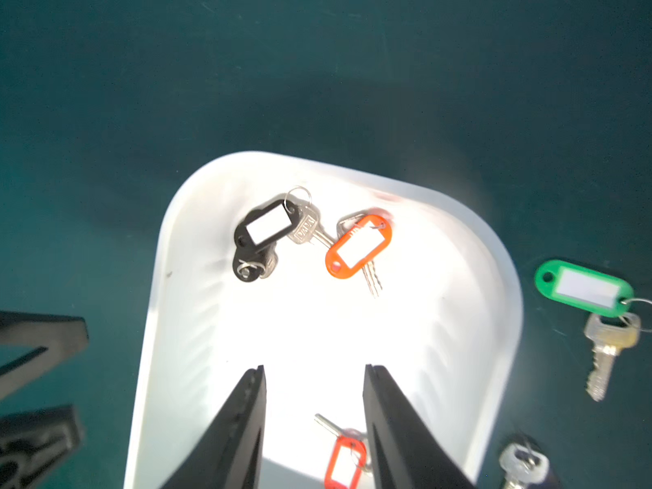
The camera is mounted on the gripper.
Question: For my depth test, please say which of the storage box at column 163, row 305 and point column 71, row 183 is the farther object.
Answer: point column 71, row 183

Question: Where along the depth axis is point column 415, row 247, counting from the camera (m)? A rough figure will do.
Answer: 0.18 m

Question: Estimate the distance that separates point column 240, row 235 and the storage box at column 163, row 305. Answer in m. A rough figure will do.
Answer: 0.06 m

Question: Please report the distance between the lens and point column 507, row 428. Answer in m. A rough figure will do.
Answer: 0.19 m

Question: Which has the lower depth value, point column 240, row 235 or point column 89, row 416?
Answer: point column 240, row 235

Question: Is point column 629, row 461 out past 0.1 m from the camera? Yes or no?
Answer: yes

